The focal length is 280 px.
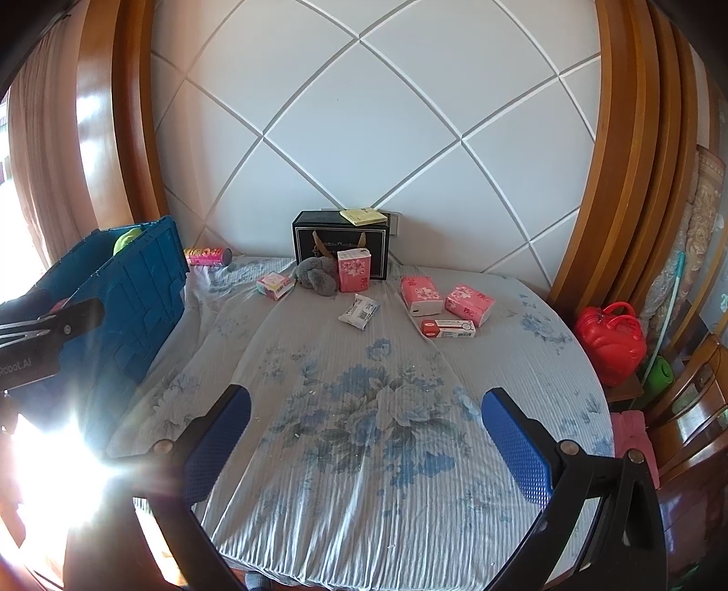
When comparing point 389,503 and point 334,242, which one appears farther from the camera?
point 334,242

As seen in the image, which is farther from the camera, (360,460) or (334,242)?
(334,242)

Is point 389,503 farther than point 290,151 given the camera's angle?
No

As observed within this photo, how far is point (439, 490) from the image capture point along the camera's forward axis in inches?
15.33

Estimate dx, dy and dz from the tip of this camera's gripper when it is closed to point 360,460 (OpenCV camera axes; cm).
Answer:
(-0.7, 23.1, 30.8)

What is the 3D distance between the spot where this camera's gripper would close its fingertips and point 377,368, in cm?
48.2

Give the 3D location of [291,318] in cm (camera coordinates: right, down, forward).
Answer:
(-18.8, 2.8, 71.5)

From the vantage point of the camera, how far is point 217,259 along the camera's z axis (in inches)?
34.87

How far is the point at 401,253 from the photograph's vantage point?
0.929m

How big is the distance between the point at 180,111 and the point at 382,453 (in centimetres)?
117.0

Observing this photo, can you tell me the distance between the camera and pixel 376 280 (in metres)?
0.860

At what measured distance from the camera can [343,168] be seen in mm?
769

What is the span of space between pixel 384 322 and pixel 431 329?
12.3 cm

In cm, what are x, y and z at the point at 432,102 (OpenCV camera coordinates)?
(19.2, -57.4, 60.4)

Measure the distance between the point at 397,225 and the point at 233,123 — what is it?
648 mm

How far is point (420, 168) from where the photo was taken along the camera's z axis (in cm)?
74.1

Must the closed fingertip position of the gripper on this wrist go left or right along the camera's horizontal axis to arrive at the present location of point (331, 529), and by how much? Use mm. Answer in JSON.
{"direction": "left", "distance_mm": 52}

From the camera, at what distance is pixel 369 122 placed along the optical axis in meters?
0.667

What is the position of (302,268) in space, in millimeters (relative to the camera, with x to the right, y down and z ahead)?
(-179, -116, 796)

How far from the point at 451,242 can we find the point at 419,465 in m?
0.697

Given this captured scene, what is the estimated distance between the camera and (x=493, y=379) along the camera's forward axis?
1.870ft

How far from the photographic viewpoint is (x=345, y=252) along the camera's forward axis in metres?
0.757

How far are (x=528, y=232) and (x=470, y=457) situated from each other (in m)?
0.746

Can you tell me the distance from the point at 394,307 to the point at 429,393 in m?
0.281

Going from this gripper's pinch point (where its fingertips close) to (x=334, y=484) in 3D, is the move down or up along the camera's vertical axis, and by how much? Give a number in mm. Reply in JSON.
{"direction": "down", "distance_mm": 260}
